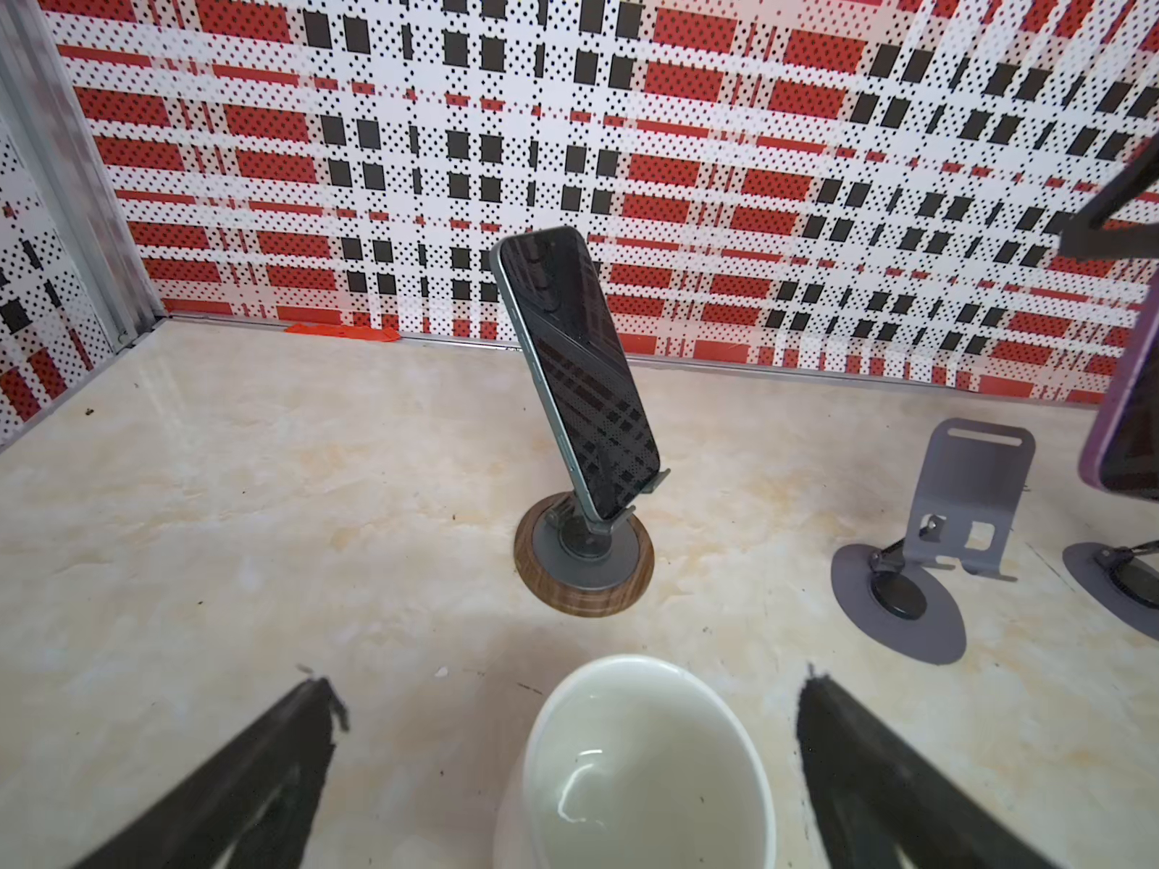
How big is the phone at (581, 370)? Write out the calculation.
Real size ≈ 14.6 cm
Edge pixels: (531, 233), (630, 501)
Apparent size = √((630 − 531)² + (501 − 233)²) = 286 px
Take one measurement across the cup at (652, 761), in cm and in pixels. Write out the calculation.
Real size ≈ 8.0 cm
Edge pixels: (516, 761), (760, 761)
Apparent size = 760 − 516 = 244 px
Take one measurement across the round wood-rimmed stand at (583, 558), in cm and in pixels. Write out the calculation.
Real size ≈ 9.2 cm
Edge pixels: (515, 535), (649, 581)
Apparent size = √((649 − 515)² + (581 − 535)²) = 142 px
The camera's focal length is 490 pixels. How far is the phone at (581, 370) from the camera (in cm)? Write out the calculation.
Depth = focal length × real size / apparent size = 490 × 14.6 / 286 = 25.0 cm
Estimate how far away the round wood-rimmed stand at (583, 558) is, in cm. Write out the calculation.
Depth = focal length × real size / apparent size = 490 × 9.2 / 142 = 31.7 cm
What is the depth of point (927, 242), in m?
0.52
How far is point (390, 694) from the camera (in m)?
0.25
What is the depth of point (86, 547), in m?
0.29
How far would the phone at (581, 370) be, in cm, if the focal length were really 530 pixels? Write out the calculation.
Depth = focal length × real size / apparent size = 530 × 14.6 / 286 = 27.1 cm
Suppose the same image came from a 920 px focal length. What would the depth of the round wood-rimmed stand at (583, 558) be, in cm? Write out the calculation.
Depth = focal length × real size / apparent size = 920 × 9.2 / 142 = 59.6 cm
